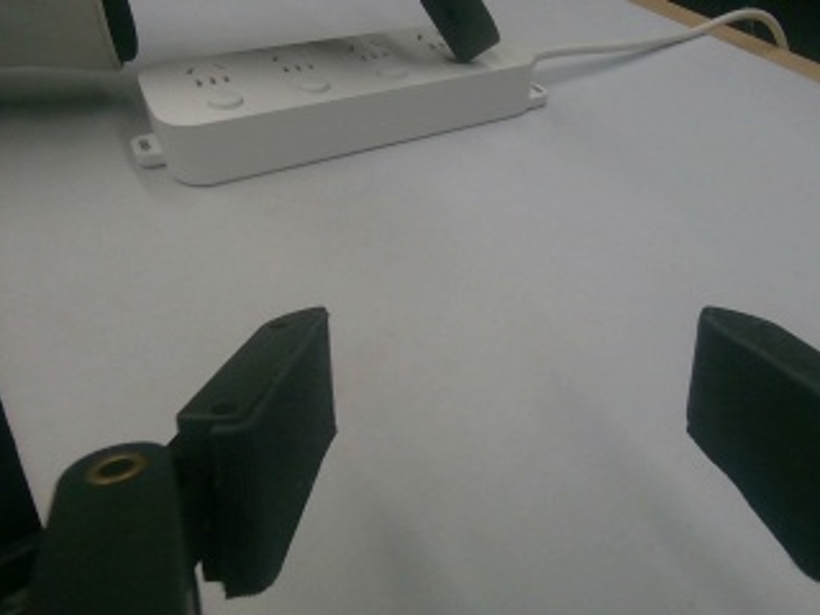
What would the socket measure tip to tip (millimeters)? About 195 mm.
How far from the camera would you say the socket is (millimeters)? About 251 mm.
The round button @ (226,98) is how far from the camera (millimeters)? About 254 mm.
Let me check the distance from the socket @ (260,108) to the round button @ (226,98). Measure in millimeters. About 17 mm.
